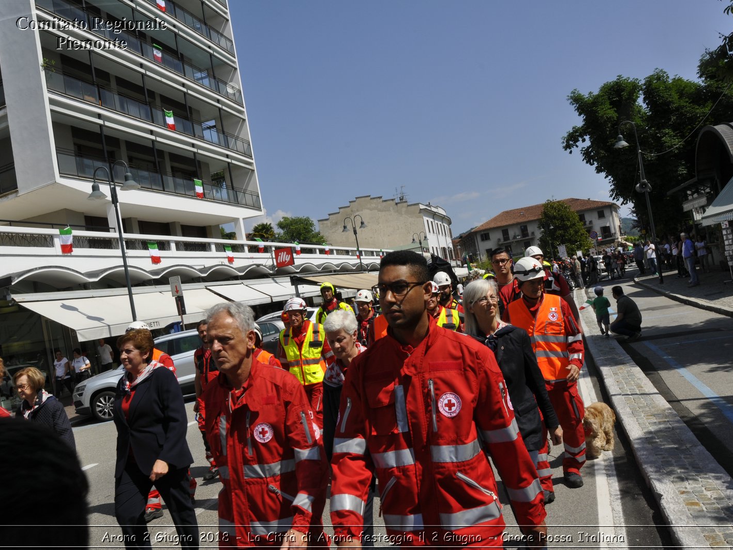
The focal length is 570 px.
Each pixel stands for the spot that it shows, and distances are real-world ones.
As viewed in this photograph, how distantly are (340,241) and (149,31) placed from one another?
45.9 m

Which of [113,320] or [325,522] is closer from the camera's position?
[325,522]

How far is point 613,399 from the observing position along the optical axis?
746cm

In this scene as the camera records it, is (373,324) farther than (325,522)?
Yes

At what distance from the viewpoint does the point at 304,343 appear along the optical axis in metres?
6.57

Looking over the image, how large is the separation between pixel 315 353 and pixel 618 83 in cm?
3721

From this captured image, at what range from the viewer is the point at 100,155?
2675 cm

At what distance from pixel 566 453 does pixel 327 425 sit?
8.51ft

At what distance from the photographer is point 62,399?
60.0 feet

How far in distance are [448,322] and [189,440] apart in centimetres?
513

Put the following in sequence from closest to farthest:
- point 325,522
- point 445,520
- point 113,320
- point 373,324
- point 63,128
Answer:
point 445,520
point 325,522
point 373,324
point 113,320
point 63,128

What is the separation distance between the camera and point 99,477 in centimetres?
801

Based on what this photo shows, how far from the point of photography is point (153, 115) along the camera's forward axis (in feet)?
95.8

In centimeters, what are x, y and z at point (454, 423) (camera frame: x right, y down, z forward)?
(37, 62, 240)

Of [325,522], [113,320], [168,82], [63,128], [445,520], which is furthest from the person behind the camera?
[168,82]

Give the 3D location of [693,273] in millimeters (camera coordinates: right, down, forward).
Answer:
(11730, -35, 20575)

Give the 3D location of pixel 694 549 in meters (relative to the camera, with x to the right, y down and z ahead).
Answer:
(1.95, 1.63, 3.41)

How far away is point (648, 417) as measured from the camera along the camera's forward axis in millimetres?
6418

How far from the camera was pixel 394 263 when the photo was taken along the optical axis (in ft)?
8.65

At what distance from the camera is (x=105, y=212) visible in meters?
26.0

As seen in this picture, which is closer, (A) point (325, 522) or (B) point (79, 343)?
(A) point (325, 522)

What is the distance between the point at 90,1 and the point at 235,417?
30149 millimetres

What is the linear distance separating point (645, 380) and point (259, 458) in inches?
283
